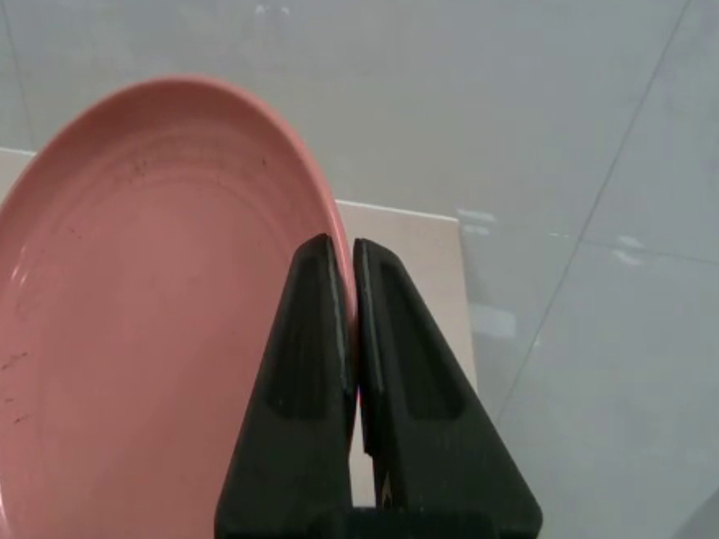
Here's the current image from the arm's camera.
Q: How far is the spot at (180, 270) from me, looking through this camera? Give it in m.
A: 0.16
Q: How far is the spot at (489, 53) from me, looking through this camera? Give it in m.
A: 0.62
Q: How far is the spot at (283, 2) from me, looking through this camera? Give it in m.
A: 0.60
